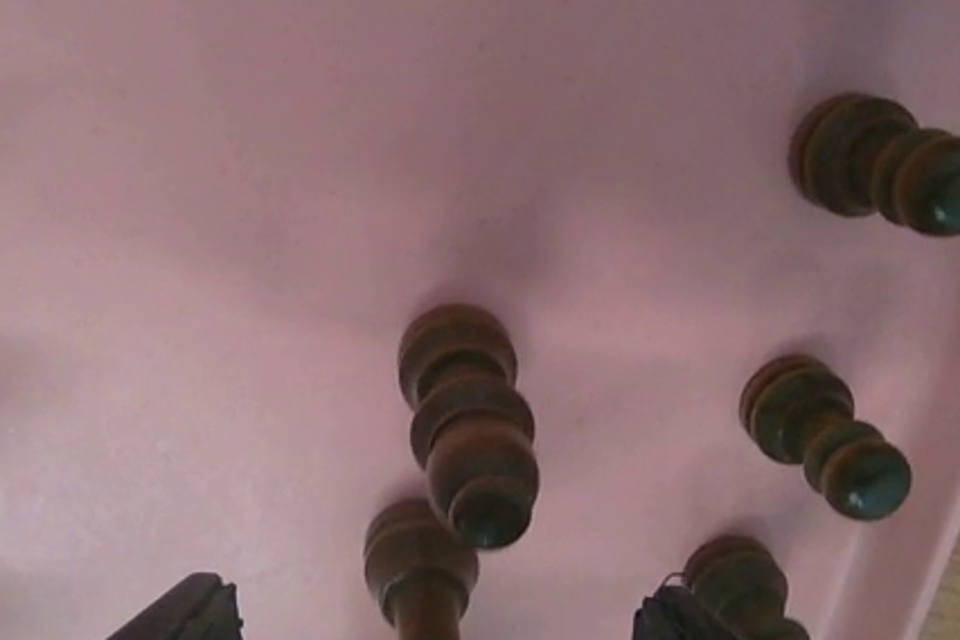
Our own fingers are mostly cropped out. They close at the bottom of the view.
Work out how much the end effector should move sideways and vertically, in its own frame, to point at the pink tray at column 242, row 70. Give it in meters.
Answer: 0.027 left, 0.051 up
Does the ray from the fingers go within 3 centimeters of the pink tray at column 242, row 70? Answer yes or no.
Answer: no
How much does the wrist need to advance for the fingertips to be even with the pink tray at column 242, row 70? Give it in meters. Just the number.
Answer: 0.044
